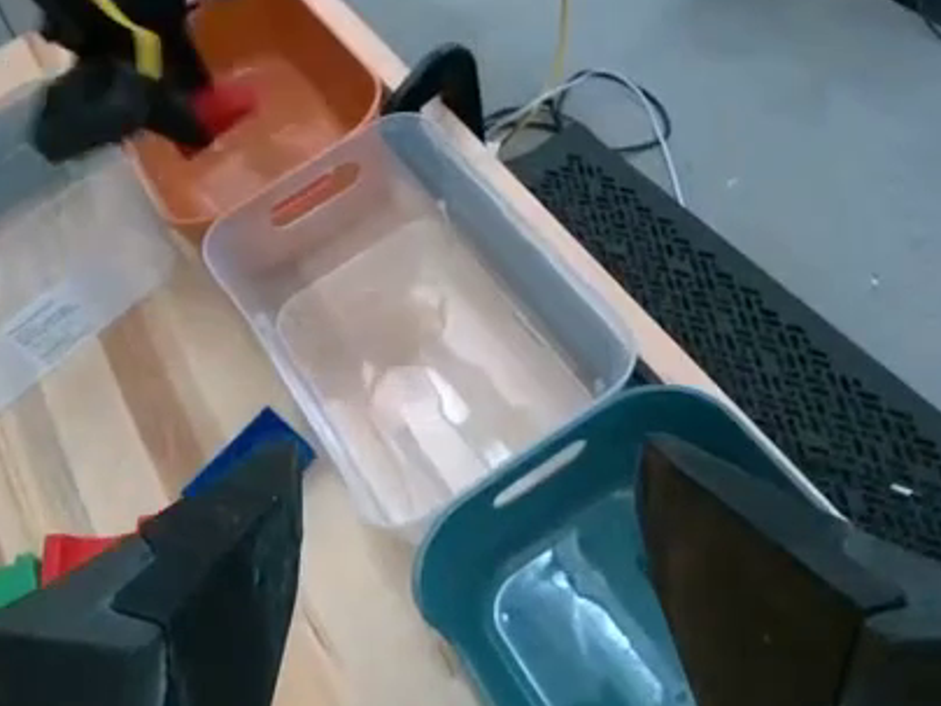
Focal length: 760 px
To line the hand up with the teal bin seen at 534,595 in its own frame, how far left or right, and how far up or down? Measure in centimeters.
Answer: 5.6 centimeters to the right; 17.9 centimeters down.
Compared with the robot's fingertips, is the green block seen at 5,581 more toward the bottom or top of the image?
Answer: Bottom.
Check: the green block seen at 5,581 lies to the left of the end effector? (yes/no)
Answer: Yes.
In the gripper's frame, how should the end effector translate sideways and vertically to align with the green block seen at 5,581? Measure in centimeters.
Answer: 20.6 centimeters to the left; 19.1 centimeters down.
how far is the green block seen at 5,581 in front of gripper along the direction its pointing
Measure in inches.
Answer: Approximately 8.5 inches.
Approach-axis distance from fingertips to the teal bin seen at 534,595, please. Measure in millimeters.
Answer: Approximately 193 millimeters.
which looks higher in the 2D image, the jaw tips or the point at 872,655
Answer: The jaw tips.
